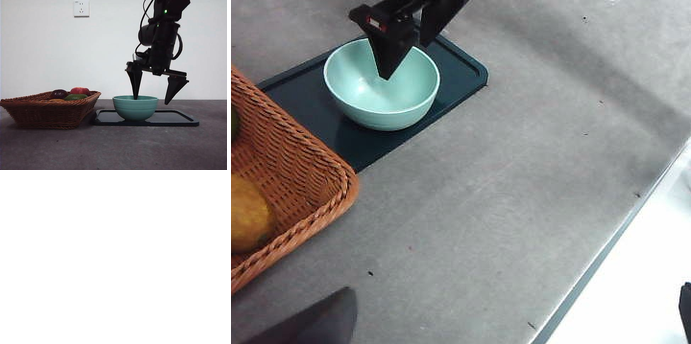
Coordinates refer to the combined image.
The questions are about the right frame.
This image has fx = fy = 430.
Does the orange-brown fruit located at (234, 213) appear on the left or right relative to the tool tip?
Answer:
Left.
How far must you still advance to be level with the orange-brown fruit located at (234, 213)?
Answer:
222 mm.
